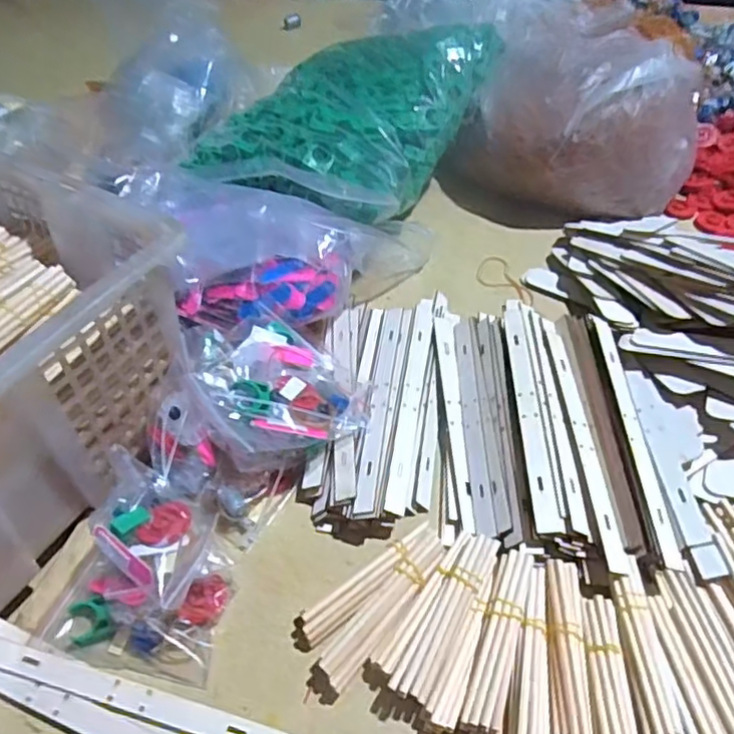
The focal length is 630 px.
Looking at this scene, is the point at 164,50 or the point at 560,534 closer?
the point at 560,534

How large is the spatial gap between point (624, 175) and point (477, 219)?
14.7 cm

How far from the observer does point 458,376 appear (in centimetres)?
49.9

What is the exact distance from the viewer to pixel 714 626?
0.373m

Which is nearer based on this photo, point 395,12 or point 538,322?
point 538,322

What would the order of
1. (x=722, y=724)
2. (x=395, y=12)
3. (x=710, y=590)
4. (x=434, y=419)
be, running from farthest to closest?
(x=395, y=12) > (x=434, y=419) > (x=710, y=590) > (x=722, y=724)

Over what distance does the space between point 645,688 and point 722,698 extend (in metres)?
0.044

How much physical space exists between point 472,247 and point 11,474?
1.474ft

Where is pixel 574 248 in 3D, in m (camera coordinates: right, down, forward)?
(0.198, -0.114, 0.600)

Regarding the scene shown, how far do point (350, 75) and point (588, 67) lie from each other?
0.779 ft

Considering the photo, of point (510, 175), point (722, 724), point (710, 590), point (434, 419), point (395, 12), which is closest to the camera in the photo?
point (722, 724)

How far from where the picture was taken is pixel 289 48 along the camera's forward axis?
1067 mm

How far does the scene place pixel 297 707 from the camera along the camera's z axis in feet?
1.185

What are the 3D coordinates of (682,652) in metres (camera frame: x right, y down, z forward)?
(0.185, 0.167, 0.368)

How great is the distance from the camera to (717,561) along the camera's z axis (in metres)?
0.385

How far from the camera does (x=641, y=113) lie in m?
0.589

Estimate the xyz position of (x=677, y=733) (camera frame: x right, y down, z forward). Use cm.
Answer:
(16.7, 19.8, 33.8)

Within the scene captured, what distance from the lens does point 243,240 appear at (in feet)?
1.668

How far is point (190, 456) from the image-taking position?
439 millimetres

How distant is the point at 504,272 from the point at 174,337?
0.324 metres

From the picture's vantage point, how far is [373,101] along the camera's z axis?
0.620 m

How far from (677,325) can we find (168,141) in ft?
1.719

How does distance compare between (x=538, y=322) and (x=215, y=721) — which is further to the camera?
(x=538, y=322)
